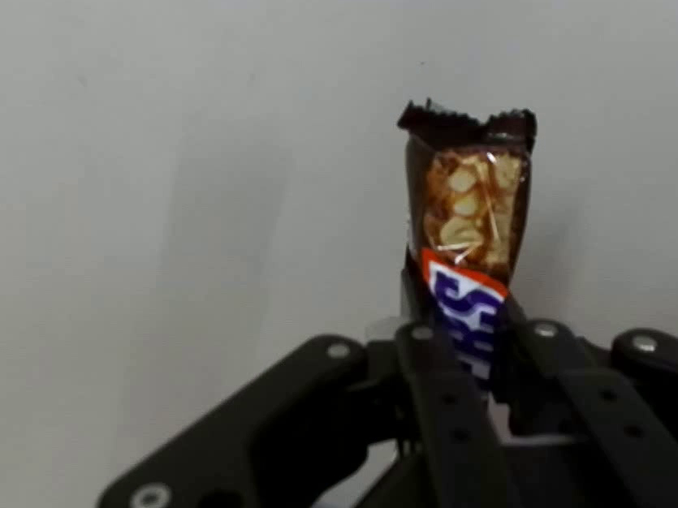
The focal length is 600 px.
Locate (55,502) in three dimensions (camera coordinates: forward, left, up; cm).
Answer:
(31.4, 14.9, -13.1)

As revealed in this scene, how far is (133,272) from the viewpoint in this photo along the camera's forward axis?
0.257 m

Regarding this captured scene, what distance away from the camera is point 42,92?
0.226 meters

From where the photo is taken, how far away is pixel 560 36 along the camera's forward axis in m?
0.214

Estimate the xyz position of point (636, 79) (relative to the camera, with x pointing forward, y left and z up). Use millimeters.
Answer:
(220, -110, 65)

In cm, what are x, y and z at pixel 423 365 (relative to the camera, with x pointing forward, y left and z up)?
(11.4, -1.6, -2.1)

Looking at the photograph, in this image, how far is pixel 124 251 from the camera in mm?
253

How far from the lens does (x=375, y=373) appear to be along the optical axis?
12.3 cm

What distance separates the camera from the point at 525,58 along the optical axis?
0.218 meters

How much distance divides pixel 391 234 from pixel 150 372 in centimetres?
13.1

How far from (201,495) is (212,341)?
189mm

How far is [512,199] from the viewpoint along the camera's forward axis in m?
0.140

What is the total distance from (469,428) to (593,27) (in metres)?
0.177

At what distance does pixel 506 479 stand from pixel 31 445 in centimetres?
28.9

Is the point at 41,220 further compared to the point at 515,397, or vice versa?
the point at 41,220

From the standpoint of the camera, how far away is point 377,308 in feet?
0.861

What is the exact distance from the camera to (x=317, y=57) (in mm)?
219

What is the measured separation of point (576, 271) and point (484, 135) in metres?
0.136

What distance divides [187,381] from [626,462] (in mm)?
230

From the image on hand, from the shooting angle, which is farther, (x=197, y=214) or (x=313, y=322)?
(x=313, y=322)

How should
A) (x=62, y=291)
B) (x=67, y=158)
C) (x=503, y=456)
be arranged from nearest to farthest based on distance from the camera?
(x=503, y=456) < (x=67, y=158) < (x=62, y=291)

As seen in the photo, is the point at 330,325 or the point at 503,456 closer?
the point at 503,456

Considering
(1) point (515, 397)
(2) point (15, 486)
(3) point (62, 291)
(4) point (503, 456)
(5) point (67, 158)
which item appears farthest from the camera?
(2) point (15, 486)
